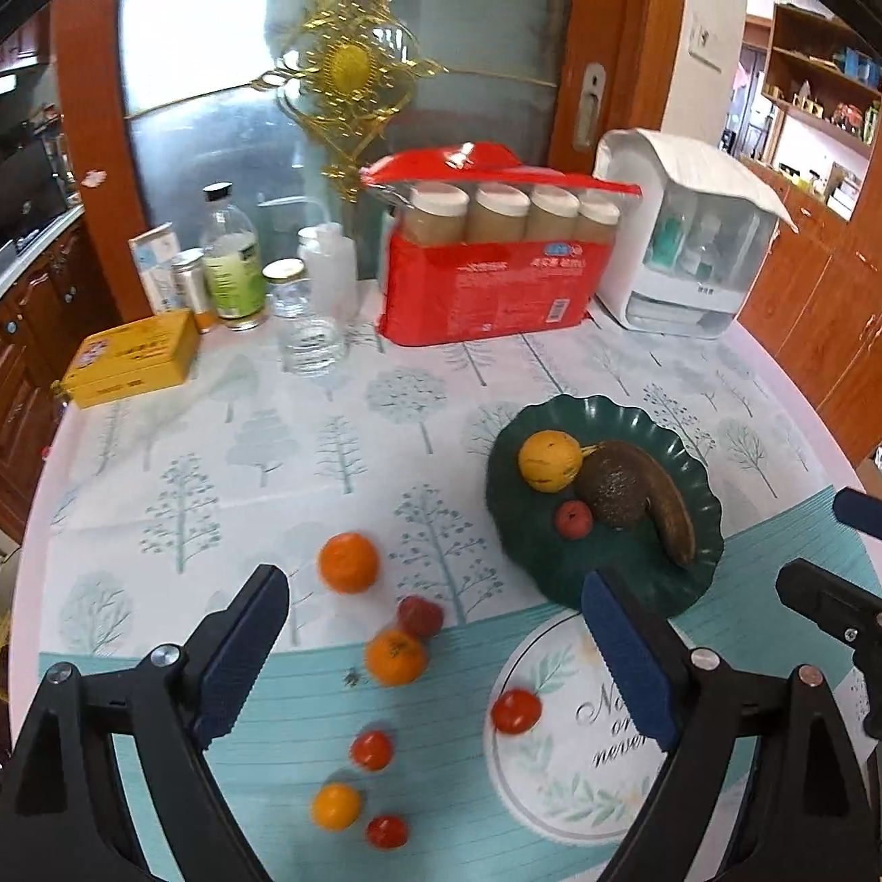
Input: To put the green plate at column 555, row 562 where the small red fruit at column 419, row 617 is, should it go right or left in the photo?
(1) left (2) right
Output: 1
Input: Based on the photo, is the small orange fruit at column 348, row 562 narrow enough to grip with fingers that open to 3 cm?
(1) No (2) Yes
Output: 1
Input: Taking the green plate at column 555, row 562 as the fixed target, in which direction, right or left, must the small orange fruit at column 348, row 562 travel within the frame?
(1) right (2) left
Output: 1
